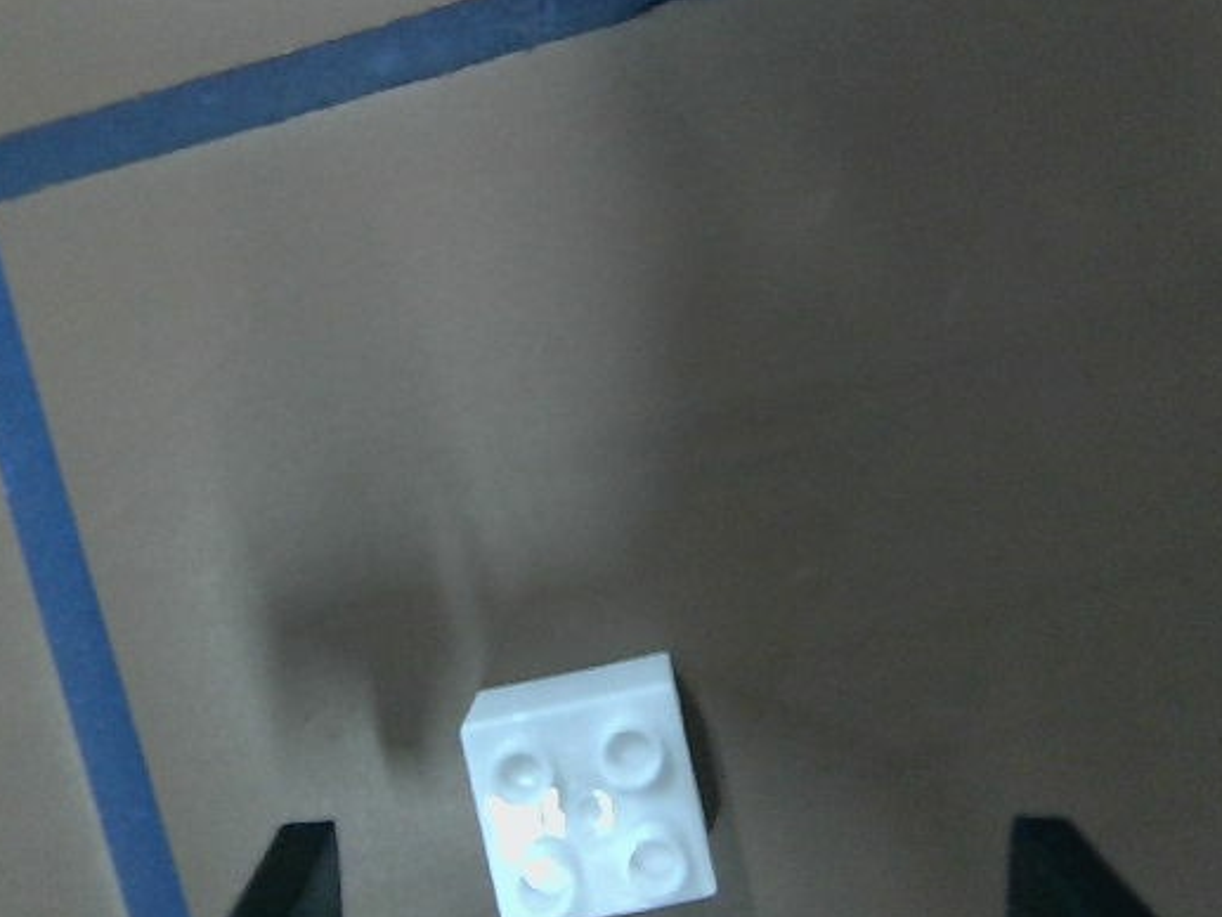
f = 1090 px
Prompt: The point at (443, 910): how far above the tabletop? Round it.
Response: Its height is 0 centimetres.

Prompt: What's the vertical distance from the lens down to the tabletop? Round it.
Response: It's 17 centimetres up.

